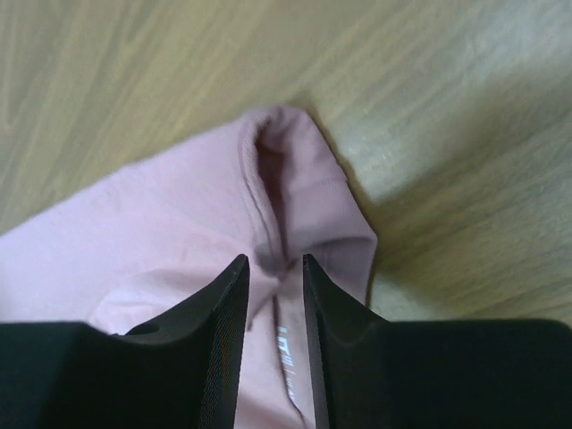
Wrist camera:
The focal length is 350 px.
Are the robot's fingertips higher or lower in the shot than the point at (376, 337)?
The robot's fingertips are higher in the shot.
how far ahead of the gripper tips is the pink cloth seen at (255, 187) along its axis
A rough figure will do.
Something like 1 inch.
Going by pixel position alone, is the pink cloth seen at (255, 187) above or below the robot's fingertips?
The pink cloth seen at (255, 187) appears above the robot's fingertips in the image.
